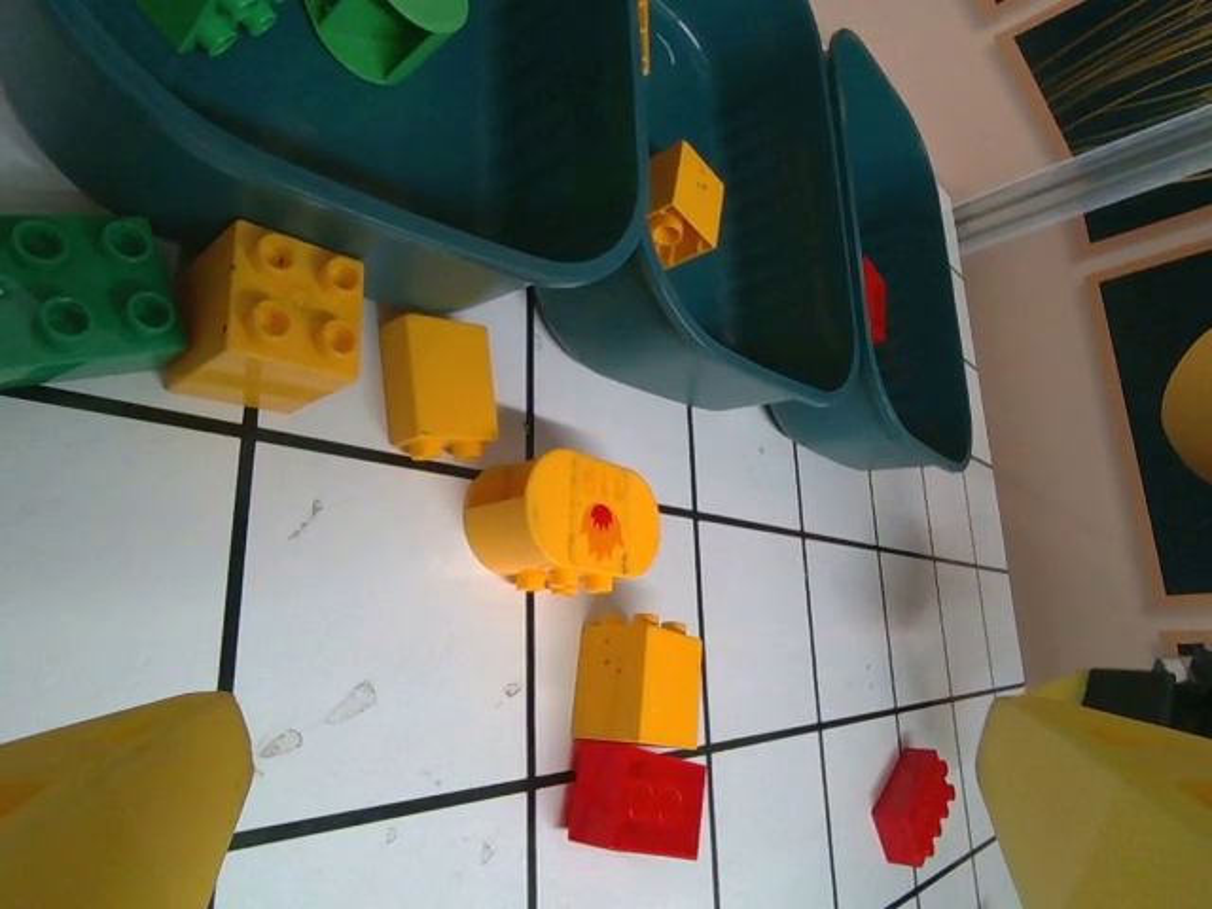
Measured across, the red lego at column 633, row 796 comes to 1.3 inches.
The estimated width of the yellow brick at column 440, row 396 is 1.4 inches.
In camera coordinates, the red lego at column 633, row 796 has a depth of 9.7 inches.
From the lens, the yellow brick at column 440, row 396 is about 9.0 inches away.
